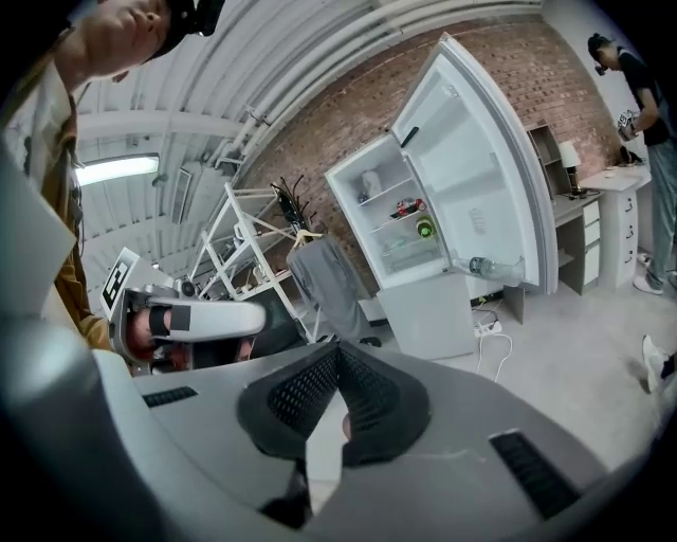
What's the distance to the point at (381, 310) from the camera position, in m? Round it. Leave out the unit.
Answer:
1.67
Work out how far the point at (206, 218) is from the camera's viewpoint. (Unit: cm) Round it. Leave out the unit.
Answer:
233
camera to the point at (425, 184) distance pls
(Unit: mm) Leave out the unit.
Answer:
613
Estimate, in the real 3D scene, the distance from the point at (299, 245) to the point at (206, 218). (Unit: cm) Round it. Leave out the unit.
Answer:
246
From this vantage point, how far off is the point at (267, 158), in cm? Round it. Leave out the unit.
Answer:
165
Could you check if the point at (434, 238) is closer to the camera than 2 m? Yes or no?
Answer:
yes
